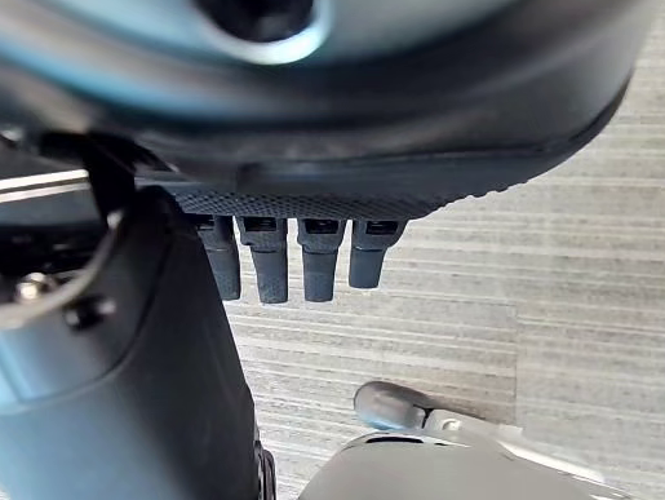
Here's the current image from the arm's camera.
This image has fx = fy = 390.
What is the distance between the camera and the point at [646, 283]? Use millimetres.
About 573 mm
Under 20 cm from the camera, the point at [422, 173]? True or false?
True
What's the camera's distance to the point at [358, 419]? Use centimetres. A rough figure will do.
About 62 cm
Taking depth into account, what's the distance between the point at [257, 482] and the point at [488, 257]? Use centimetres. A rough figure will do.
About 60 cm
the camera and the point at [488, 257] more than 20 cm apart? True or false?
True
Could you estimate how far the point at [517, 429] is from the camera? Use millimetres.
About 565 mm
